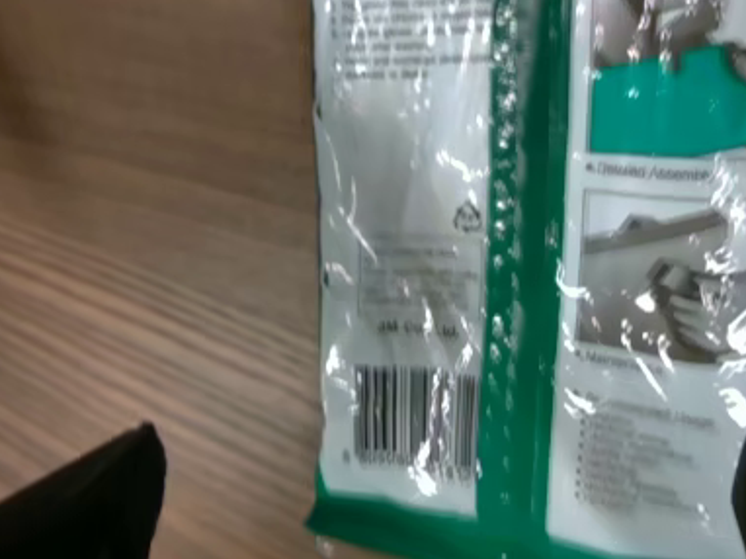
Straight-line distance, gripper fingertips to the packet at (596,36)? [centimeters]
Around 10.7 centimeters
